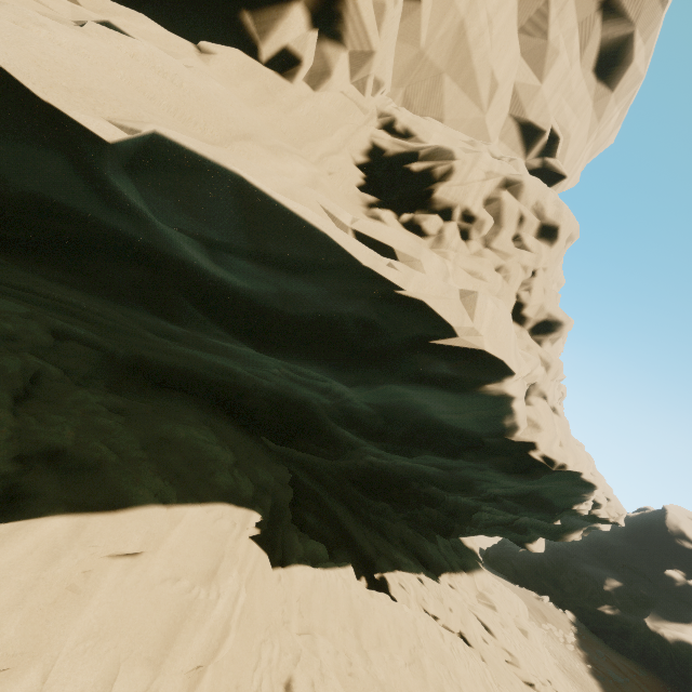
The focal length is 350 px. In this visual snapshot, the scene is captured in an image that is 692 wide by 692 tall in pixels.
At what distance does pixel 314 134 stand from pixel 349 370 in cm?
558

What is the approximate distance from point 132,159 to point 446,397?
5.72 meters

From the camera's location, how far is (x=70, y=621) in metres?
4.63

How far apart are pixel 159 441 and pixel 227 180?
804 cm

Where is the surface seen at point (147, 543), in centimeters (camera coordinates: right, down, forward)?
(-332, 331, 580)

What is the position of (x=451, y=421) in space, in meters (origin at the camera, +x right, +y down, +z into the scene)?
(2.78, 1.98, 9.13)

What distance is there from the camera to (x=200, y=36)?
7.05 meters

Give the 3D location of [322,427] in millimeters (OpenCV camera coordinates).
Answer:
(-836, 2936, 12445)

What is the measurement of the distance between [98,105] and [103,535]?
5959 millimetres

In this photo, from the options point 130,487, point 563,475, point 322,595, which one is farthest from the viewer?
point 563,475

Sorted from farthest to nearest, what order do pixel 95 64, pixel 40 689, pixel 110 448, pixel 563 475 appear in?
pixel 563 475 > pixel 110 448 > pixel 40 689 > pixel 95 64

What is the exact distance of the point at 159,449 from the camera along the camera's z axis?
8148 millimetres

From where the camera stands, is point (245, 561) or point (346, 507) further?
point (346, 507)

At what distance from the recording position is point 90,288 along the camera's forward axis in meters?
4.48

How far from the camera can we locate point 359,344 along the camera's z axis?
5051 millimetres

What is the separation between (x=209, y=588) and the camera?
5988 millimetres

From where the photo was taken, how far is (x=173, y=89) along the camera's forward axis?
12.9ft

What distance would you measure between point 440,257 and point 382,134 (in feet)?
15.4

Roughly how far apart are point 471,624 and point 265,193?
65.9ft

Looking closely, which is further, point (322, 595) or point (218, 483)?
point (322, 595)

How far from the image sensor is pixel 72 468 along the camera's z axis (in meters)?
6.46

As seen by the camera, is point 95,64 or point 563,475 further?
point 563,475

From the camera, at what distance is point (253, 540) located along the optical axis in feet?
28.0
